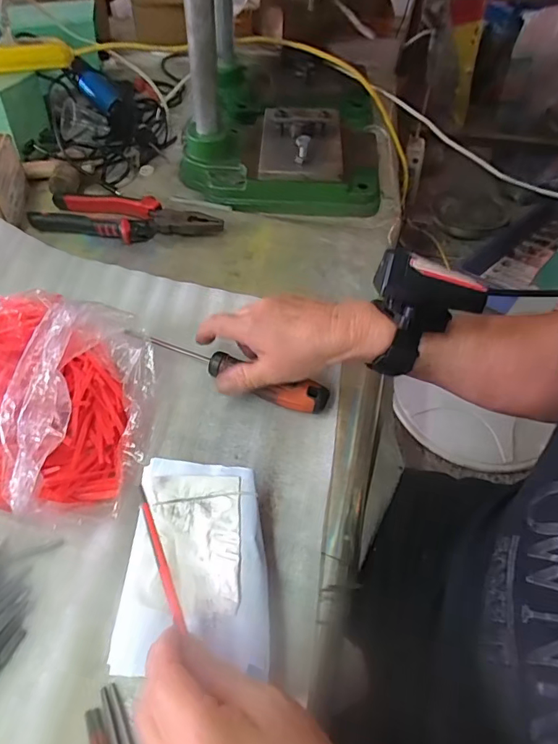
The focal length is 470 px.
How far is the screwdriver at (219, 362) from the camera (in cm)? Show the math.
Edges: (126, 332), (330, 398)
Real size parallel to the image plane ≈ 19.3 cm
Size in pixels = sqrt((330 - 126)^2 + (398 - 332)^2) = 214 px
Depth = focal length * real size / size in pixels = 470 * 19.3 / 214 = 42.4 cm
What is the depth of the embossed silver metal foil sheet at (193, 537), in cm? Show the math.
Edges: (184, 474), (184, 627)
Real size parallel to the image plane ≈ 10.0 cm
Size in pixels = 627 - 474 = 153 px
Depth = focal length * real size / size in pixels = 470 * 10.0 / 153 = 30.7 cm
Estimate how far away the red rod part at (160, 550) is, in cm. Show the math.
Edges: (140, 487), (183, 632)
Real size parallel to the image plane ≈ 8.2 cm
Size in pixels = sqrt((183 - 140)^2 + (632 - 487)^2) = 151 px
Depth = focal length * real size / size in pixels = 470 * 8.2 / 151 = 25.5 cm
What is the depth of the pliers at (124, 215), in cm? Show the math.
Edges: (27, 215), (224, 224)
Real size parallel to the image plane ≈ 23.3 cm
Size in pixels = sqrt((224 - 27)^2 + (224 - 215)^2) = 197 px
Depth = focal length * real size / size in pixels = 470 * 23.3 / 197 = 55.6 cm
